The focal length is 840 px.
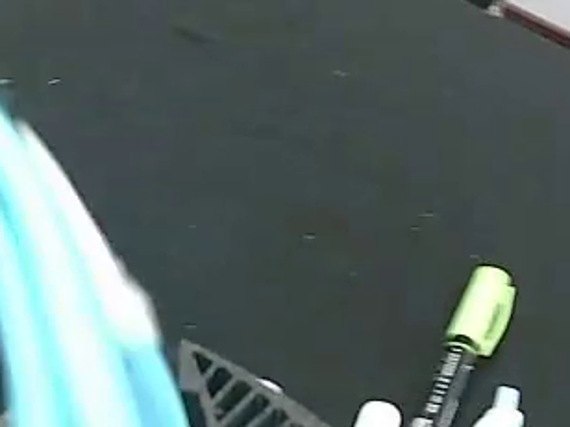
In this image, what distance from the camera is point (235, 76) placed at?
0.350 m

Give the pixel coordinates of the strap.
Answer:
[61,318]

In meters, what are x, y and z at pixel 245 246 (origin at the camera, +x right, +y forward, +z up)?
(-0.014, 0.301, -0.012)

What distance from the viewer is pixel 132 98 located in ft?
1.073

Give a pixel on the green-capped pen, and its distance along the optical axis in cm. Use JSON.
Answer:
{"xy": [461, 339], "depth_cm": 29.8}

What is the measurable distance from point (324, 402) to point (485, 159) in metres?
0.141

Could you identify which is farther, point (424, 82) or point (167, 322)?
point (424, 82)

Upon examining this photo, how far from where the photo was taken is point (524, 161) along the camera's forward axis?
36.8cm

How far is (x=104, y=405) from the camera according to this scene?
3.97 inches

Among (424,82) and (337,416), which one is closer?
(337,416)

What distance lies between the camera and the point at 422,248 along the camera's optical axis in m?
0.324

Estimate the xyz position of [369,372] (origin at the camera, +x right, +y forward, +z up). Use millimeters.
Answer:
(28, 284, -53)

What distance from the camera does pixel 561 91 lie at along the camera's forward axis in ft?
1.324

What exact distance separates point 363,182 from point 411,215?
0.89 inches

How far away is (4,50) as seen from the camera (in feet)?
1.059

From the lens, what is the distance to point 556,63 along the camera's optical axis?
415 millimetres

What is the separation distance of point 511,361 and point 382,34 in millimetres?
166

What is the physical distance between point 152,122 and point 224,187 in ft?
0.130
